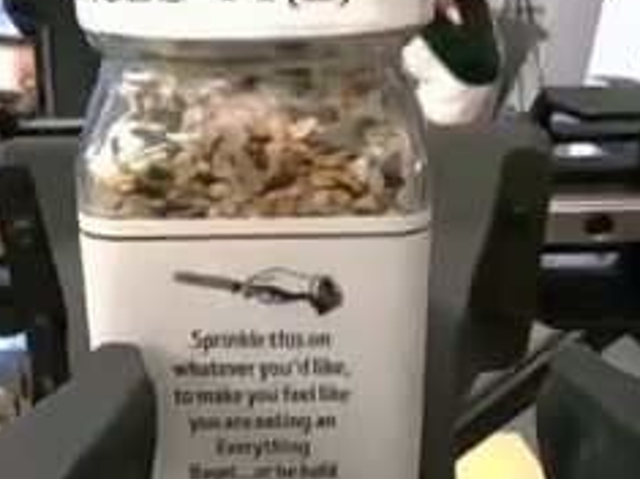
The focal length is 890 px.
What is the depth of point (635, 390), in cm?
8.9
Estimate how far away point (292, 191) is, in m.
0.102
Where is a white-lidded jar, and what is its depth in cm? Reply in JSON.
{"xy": [257, 4], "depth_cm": 9.7}
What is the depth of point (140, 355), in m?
0.102
